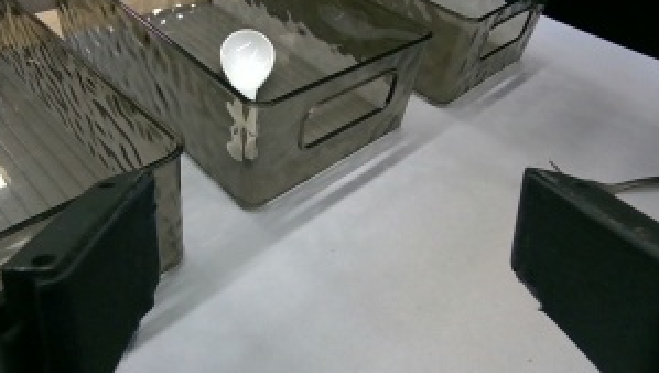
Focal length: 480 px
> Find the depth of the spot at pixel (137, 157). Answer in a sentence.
The distance from the camera to the spot at pixel (137, 157) is 9.2 in.
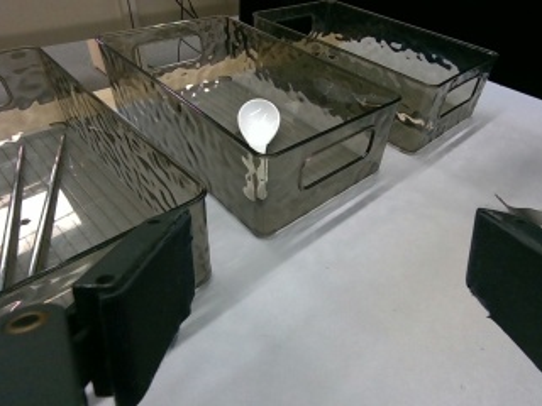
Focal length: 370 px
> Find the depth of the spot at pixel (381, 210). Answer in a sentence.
The distance from the camera to the spot at pixel (381, 210) is 12.0 in.
